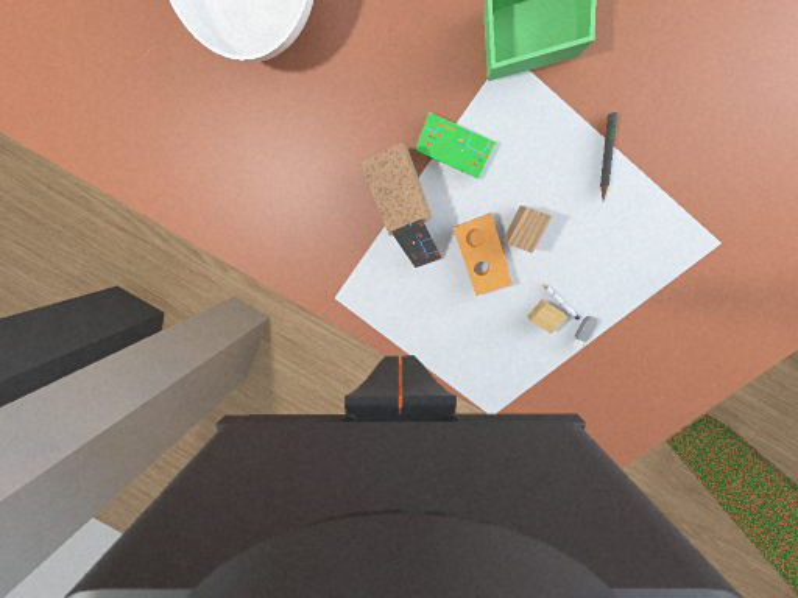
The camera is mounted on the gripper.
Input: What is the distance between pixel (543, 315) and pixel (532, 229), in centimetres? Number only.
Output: 14.3
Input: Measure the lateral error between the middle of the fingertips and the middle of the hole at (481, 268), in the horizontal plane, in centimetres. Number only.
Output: 7.9
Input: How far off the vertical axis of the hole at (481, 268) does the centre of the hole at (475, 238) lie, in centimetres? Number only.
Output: 4.9
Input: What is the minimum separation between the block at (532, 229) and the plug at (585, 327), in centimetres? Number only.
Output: 15.1
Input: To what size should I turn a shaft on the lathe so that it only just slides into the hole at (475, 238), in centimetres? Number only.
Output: 2.8
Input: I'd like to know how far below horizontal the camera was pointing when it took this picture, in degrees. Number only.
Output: 66
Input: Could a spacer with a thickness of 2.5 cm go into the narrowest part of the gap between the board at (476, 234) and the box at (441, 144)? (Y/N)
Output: Y
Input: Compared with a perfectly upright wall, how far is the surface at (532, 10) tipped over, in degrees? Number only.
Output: 90
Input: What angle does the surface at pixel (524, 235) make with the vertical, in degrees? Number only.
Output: 89
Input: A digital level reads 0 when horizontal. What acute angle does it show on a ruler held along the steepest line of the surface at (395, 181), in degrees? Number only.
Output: 0
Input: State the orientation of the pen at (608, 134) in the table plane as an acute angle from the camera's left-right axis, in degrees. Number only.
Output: 82
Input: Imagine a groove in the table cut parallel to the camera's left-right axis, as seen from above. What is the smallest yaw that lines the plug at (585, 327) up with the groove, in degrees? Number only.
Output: 77
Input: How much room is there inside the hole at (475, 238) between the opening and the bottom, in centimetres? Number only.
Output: 0.9
